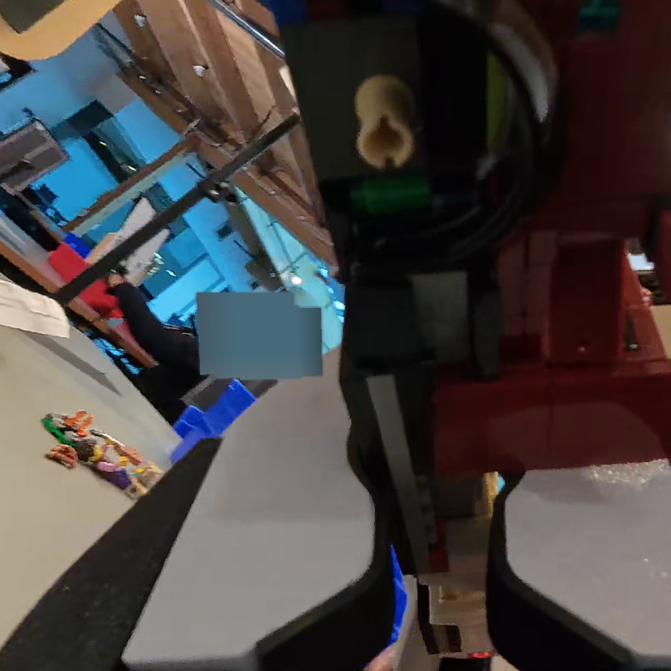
Now find how far the point at x=596, y=411 is from the point at x=293, y=80.
1. 5.5 cm
2. 11.9 cm
Answer:
1
Now find how far the point at x=654, y=480 is from the point at x=439, y=285.
1. 2.5 cm
2. 0.8 cm
3. 1.4 cm
4. 4.2 cm
Answer:
4
Now find how far the point at x=211, y=632 is from the point at x=71, y=579.
1. 2.1 cm
2. 3.8 cm
Answer:
1
Tell me how far into the scene the point at x=596, y=411 sits, measured from the camera.
1. 3.5 cm
2. 7.3 cm
Answer:
2
